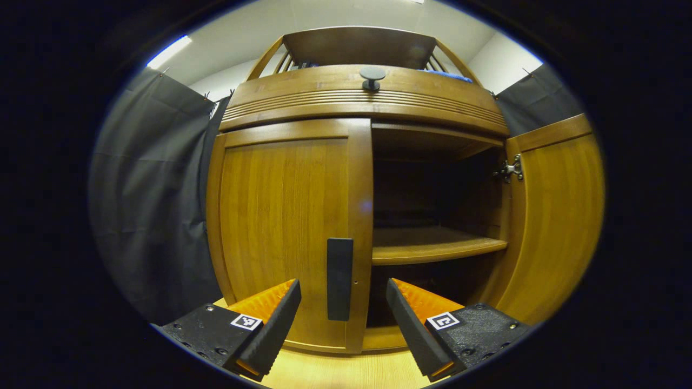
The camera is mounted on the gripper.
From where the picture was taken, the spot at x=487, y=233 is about 28.2 cm away.
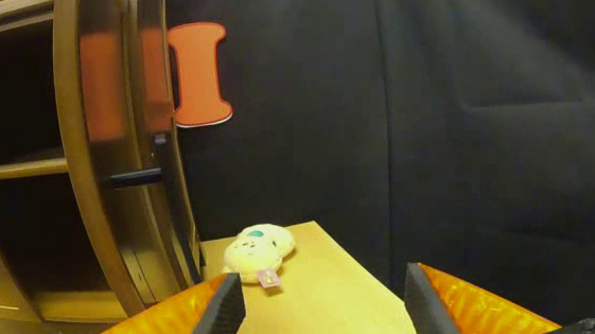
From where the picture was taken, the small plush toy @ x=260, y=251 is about 76.7 cm away.
